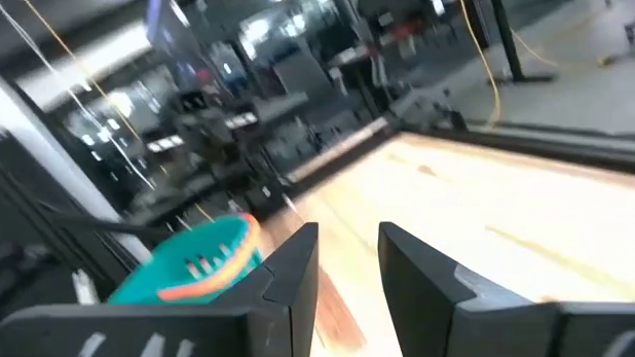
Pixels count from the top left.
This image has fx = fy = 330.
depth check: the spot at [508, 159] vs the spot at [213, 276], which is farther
spot at [508, 159]
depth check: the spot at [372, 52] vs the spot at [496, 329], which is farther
spot at [372, 52]
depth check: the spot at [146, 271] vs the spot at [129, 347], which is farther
spot at [146, 271]
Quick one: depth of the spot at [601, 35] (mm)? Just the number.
3010
